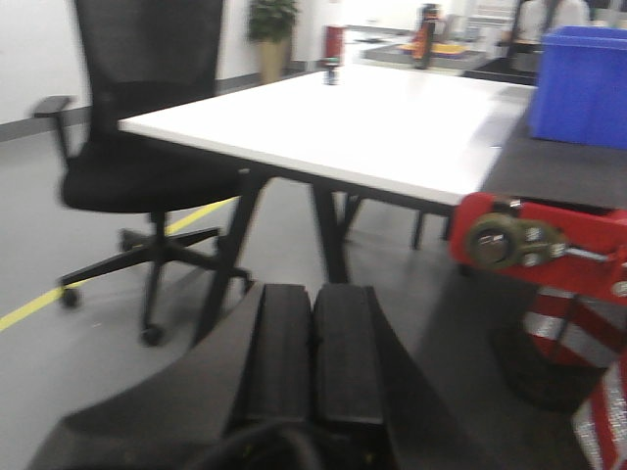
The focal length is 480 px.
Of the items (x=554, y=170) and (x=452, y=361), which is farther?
(x=452, y=361)

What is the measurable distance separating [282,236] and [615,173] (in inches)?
62.14

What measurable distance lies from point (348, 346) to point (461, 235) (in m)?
0.528

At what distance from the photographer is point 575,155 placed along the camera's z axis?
2.519 feet

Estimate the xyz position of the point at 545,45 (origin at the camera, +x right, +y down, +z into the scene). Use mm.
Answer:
(405, -278, 807)

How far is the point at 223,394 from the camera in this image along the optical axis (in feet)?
0.244

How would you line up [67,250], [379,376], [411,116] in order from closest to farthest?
[379,376], [411,116], [67,250]

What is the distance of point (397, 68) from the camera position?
6.419 feet

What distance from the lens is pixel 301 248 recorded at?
2.079 metres

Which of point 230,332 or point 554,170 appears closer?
point 230,332

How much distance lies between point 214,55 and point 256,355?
1.637 meters

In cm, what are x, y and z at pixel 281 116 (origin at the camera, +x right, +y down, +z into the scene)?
(-4.2, -21.8, 108.4)

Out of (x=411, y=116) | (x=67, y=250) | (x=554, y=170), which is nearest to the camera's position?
(x=554, y=170)

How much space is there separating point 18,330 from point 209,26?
110.7 centimetres

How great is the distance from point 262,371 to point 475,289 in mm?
1888

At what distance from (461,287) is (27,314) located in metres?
1.495

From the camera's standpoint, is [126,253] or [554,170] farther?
[126,253]

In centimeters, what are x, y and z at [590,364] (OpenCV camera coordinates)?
(71.5, 37.5, 119.9)

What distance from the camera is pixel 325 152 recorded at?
0.863m

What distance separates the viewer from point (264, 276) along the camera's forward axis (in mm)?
1832

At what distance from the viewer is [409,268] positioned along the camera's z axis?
197.2 cm

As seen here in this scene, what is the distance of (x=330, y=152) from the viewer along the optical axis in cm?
86.5

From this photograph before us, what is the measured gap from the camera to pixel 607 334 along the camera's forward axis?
1.167 m
